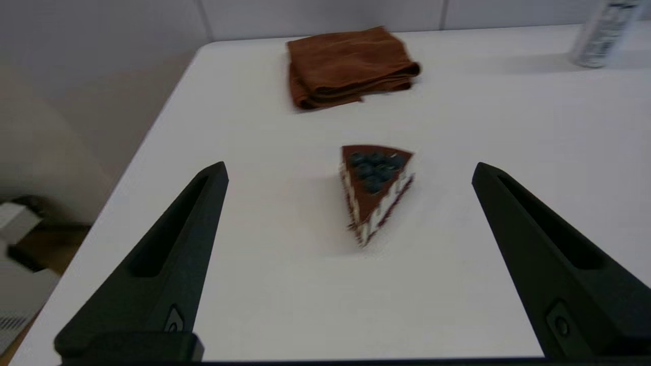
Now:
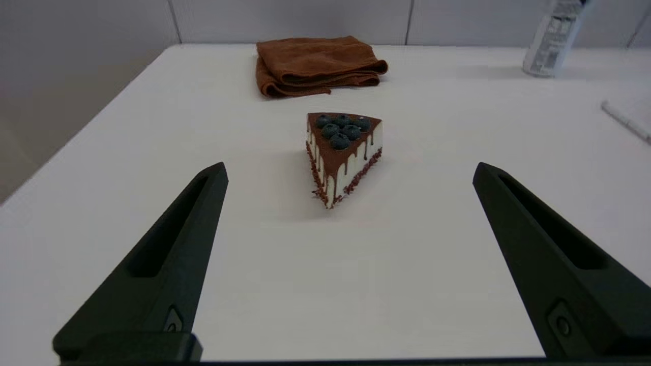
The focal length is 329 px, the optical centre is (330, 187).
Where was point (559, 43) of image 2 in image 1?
[614, 33]
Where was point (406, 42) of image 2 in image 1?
[442, 27]
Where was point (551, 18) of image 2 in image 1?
[606, 5]
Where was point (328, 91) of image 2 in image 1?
[360, 99]
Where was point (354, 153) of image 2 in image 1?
[386, 195]
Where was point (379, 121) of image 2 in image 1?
[411, 154]
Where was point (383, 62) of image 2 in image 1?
[416, 64]
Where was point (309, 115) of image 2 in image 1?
[343, 148]
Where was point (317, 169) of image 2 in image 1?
[352, 206]
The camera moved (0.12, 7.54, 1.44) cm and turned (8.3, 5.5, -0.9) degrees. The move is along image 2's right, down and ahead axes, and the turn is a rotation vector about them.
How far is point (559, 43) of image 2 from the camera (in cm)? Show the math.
Match in image 1: (614, 33)
Lens distortion: small
Without the rotation = (614, 33) rotated by (-8.3, -5.5, 0.9) degrees = (552, 100)
Shift in y = 100 - 43 = 57 px
Pixels from centre = 100 - 187 = -87 px
Depth = (focal length * move down - pixels from centre * move ahead) / shift = (329 * 7.54 - (-87) * 1.44) / 57 = (2480.66 - (-125.28)) / 57 = 2605.94 / 57 = 45.7 cm
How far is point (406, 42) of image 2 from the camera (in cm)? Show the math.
Match in image 1: (442, 27)
Lens distortion: small
Without the rotation = (442, 27) rotated by (-8.3, -5.5, 0.9) degrees = (405, 87)
Shift in y = 87 - 42 = 45 px
Pixels from centre = 87 - 187 = -100 px
Depth = (focal length * move down - pixels from centre * move ahead) / shift = (329 * 7.54 - (-100) * 1.44) / 45 = (2480.66 - (-144)) / 45 = 2624.66 / 45 = 58.3 cm
